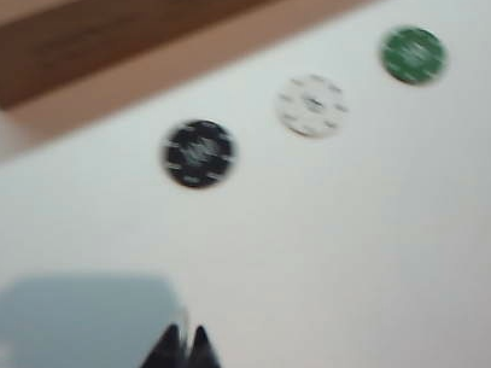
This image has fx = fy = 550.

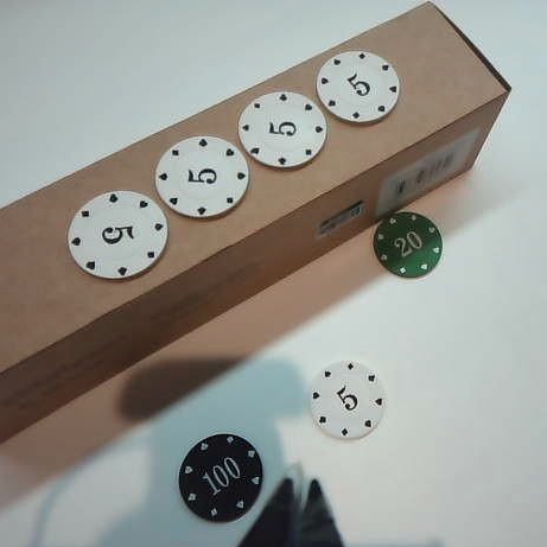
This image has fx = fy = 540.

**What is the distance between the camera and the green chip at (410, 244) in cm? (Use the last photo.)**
30.0 centimeters

